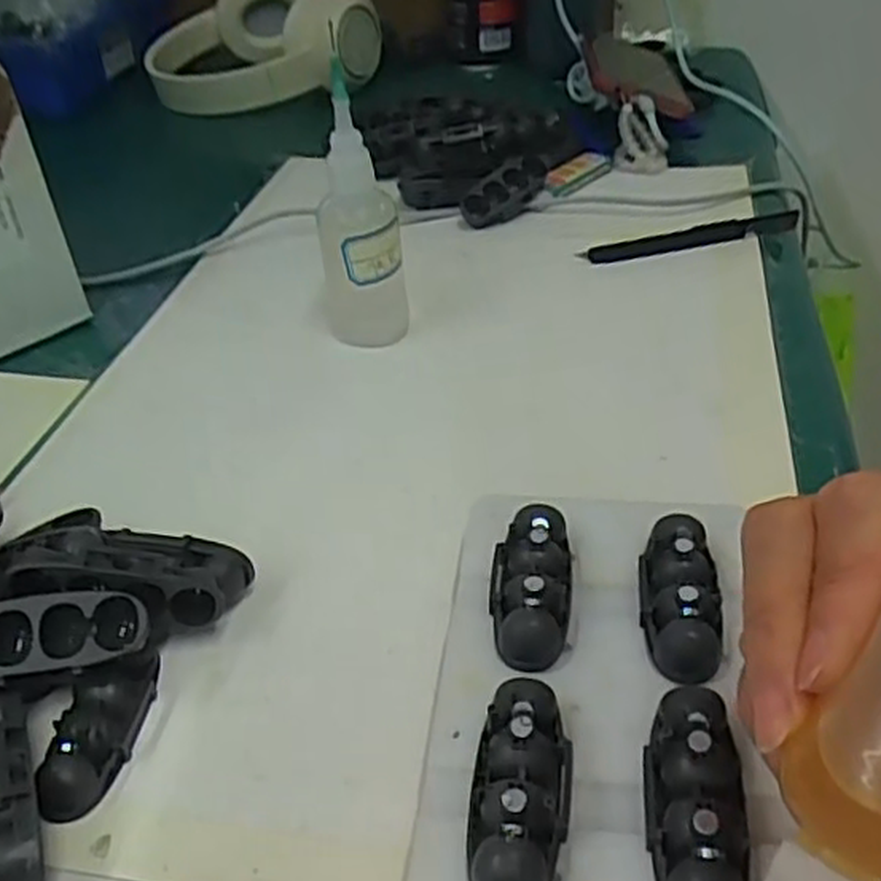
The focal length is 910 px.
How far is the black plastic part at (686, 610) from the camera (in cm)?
28.1
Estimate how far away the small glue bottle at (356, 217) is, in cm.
41.8
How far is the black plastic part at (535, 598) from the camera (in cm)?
28.8
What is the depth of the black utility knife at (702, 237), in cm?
51.1
